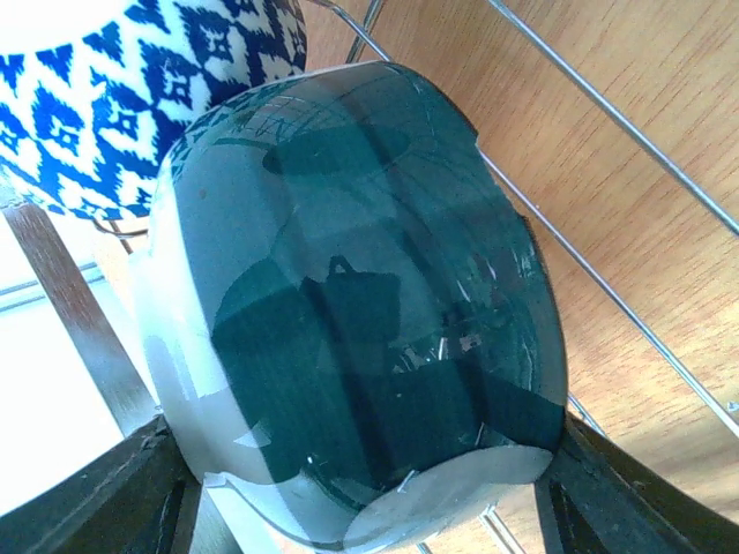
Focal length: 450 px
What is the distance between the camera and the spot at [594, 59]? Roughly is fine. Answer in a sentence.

Its depth is about 0.12 m.

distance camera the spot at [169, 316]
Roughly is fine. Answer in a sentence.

The camera is 0.07 m from the spot at [169, 316].

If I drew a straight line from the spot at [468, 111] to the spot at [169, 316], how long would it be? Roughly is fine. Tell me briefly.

Estimated: 0.11 m.

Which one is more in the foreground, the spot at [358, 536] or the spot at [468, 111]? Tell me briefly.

The spot at [358, 536].

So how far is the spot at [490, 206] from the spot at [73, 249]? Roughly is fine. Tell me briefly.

Roughly 0.68 m.

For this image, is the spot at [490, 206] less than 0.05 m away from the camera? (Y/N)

N

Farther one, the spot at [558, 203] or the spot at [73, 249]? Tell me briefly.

The spot at [73, 249], I'd say.

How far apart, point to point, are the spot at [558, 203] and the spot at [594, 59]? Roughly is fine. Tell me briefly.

Somewhere around 0.04 m.

